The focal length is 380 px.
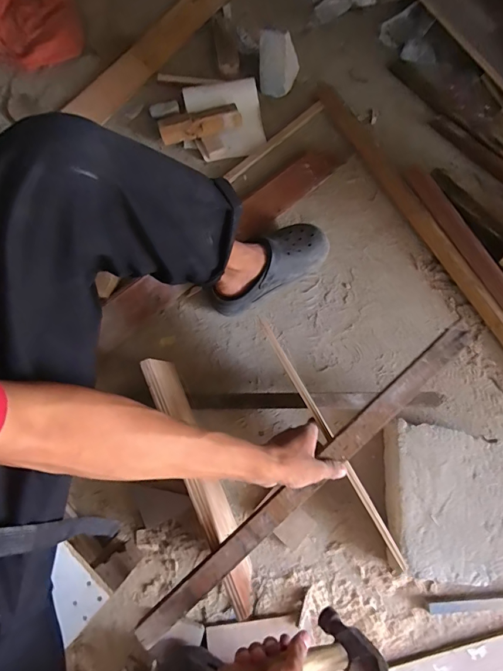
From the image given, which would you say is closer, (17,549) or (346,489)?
(17,549)

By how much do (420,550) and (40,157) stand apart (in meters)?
0.732

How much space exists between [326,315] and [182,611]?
1.873 ft

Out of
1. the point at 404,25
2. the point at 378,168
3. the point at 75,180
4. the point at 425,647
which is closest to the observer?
the point at 75,180

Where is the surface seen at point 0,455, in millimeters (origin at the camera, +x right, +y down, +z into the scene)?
(-195, 93, 292)

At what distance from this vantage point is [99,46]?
3.607 feet

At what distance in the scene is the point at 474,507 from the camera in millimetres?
634

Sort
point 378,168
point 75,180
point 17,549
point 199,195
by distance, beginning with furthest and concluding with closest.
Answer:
point 378,168
point 199,195
point 17,549
point 75,180

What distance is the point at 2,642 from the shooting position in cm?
33.3

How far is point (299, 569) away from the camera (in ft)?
2.171

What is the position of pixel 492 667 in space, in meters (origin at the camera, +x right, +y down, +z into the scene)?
(0.399, 0.548, 0.620)

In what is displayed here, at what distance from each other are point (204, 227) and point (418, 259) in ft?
1.762

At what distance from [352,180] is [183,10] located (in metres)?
0.701

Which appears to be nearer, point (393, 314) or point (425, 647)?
point (425, 647)

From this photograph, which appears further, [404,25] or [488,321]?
[404,25]

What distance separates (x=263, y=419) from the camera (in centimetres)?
72.7

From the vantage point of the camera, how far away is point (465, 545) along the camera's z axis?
2.014 ft

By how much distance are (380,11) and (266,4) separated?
335mm

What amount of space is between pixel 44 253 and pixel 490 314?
838mm

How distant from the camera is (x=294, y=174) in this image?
0.882m

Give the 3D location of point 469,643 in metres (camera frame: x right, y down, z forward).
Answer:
(0.367, 0.519, 0.632)

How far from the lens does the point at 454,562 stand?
1.991 ft

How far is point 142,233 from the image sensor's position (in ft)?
1.417
